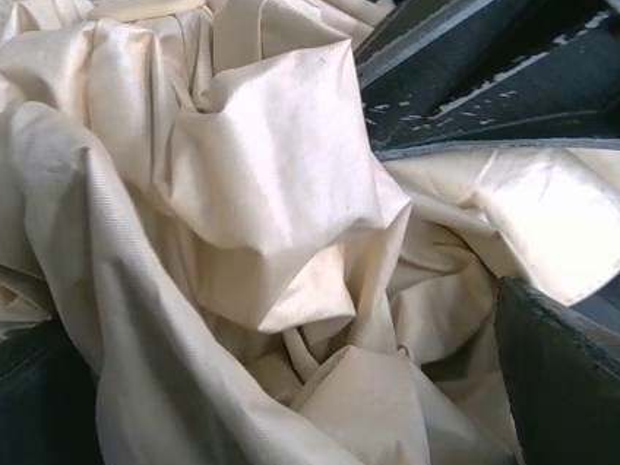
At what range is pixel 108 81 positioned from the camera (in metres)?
0.110

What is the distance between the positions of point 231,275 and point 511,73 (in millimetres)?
80

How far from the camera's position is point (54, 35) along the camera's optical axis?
4.42 inches

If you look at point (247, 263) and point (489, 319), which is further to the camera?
point (489, 319)

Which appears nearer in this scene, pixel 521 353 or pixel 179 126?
pixel 179 126

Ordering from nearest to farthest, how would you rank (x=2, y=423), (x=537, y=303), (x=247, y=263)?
(x=2, y=423)
(x=247, y=263)
(x=537, y=303)

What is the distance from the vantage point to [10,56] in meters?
0.112

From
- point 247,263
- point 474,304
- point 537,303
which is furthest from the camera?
point 474,304

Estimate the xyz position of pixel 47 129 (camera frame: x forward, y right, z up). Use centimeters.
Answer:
(9.9, -4.1, 1.6)

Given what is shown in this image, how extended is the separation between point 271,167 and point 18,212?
4.2 centimetres

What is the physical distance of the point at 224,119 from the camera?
4.05 inches

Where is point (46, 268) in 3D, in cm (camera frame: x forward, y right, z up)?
(10.3, -4.2, -0.6)

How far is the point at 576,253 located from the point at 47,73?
0.129m

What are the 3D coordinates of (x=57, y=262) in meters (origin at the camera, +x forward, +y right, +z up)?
(0.102, -0.040, -0.005)

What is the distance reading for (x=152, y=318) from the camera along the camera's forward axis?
0.096 meters

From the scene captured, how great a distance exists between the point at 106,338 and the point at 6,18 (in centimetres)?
7.4

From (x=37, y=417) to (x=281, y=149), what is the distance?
55 mm

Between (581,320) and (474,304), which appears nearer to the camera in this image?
(581,320)

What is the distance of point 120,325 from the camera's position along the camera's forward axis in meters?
0.096

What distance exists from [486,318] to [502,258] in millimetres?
15

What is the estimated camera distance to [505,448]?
0.126 meters

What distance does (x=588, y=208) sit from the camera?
165mm

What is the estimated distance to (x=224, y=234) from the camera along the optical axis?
0.104 metres
